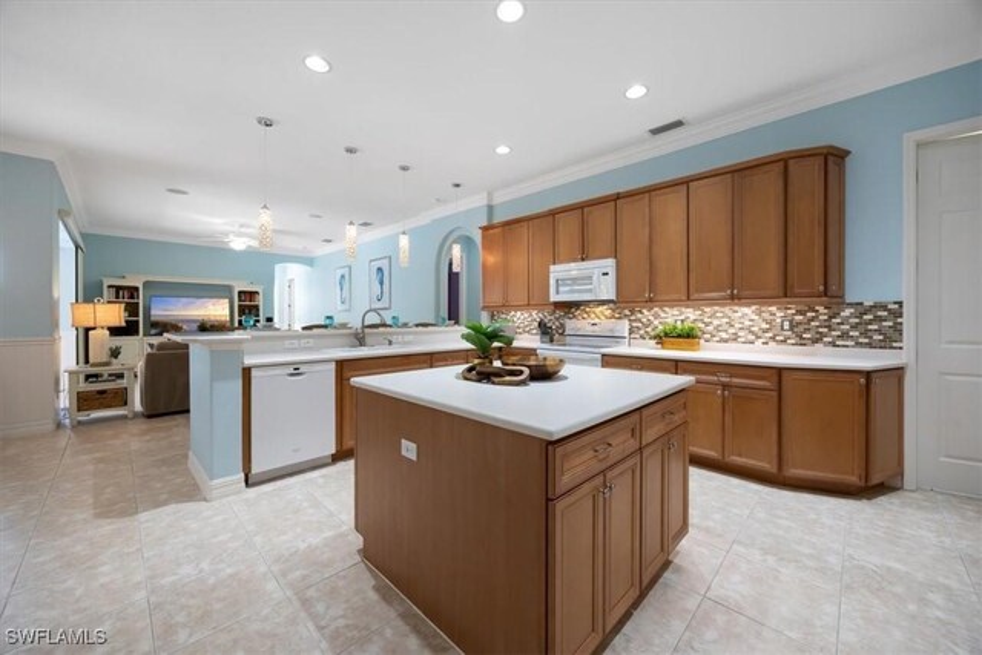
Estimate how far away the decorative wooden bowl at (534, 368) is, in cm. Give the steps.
Edges: (503, 363), (565, 363)
Actual size ≈ 29.5 cm
Size in the image = 565 − 503 = 62 px
Focal length ≈ 400 px
Distance = focal length × actual size / size in the image = 400 × 29.5 / 62 = 190.3 cm
